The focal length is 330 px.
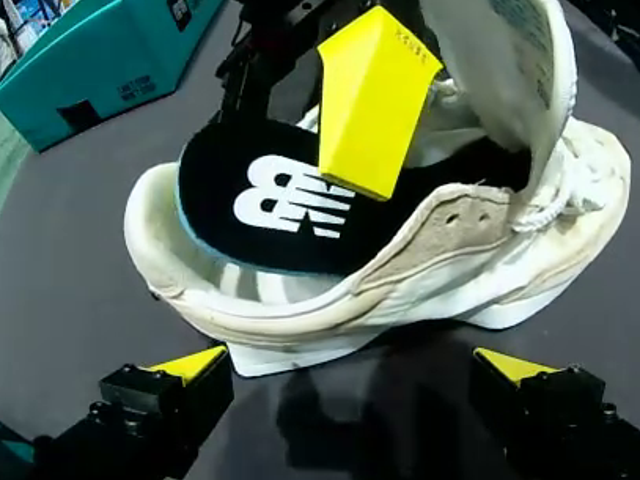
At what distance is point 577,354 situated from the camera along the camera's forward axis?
5.79 inches

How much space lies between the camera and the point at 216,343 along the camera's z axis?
199 millimetres

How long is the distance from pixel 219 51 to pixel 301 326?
39.8 centimetres

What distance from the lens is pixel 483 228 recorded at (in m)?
0.099

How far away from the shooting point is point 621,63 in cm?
24.9

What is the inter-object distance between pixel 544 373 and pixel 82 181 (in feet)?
1.410

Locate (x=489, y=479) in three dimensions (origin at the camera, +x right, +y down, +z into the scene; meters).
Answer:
(0.088, 0.134, 0.131)

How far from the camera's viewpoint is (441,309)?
13.0 centimetres

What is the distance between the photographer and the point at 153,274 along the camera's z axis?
10.8 centimetres

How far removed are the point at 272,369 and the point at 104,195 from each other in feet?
0.825

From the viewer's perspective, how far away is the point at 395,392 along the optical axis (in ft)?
0.547

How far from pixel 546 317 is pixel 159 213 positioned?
8.18 inches

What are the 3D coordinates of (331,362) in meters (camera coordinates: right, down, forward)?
(0.005, 0.070, 0.181)

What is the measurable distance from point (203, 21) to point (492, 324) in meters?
0.523

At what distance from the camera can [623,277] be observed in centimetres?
15.7

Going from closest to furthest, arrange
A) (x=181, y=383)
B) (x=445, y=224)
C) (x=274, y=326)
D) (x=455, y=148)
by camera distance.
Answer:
1. (x=181, y=383)
2. (x=445, y=224)
3. (x=274, y=326)
4. (x=455, y=148)

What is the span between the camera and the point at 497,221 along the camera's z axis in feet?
0.323

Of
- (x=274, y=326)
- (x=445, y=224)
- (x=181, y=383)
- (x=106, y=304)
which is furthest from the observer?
(x=106, y=304)

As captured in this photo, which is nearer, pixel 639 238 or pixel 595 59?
pixel 639 238

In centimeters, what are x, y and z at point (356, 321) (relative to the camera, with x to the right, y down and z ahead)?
(1.3, 2.9, 11.7)

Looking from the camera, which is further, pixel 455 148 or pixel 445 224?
pixel 455 148

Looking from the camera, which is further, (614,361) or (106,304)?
(106,304)

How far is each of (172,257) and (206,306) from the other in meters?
0.021
